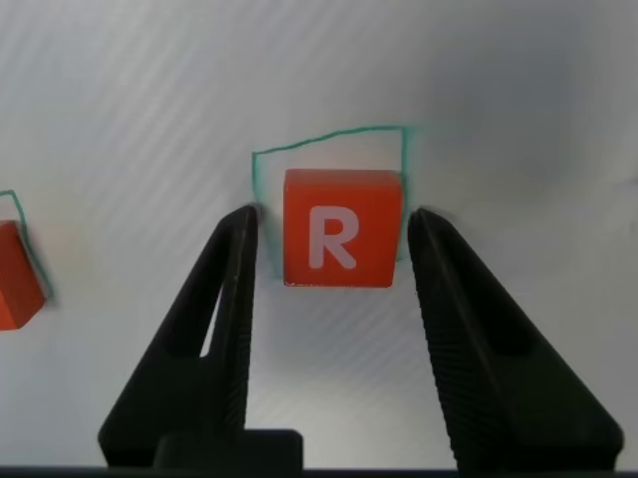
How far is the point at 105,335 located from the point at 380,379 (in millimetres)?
93

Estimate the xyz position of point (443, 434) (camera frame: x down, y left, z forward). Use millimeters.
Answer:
(72, -45, 160)

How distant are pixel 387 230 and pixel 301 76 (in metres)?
0.04

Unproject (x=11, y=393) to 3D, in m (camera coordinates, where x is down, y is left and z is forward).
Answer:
(0.055, 0.109, 0.145)

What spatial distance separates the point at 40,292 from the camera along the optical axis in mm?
128

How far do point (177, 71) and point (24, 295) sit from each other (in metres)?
0.08

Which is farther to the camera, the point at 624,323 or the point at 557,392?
the point at 624,323

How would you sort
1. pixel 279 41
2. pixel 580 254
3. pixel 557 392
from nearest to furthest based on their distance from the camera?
pixel 557 392, pixel 279 41, pixel 580 254

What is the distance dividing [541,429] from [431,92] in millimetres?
80

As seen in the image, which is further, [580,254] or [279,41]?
[580,254]

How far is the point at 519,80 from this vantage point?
111mm

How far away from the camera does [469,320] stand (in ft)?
0.28

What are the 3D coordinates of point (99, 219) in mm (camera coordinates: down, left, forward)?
(-6, 64, 121)

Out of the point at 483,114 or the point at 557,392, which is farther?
the point at 483,114

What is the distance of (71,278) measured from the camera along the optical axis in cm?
12.8

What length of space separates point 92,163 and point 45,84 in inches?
0.88

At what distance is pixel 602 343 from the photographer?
0.15 metres

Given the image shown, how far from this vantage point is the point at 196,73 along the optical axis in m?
0.11

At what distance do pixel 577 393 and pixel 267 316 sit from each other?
87mm

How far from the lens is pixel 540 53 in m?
0.11

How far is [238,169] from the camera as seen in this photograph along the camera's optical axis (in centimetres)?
11.7

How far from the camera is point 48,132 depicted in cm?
11.0

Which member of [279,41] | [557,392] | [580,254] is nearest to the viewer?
[557,392]
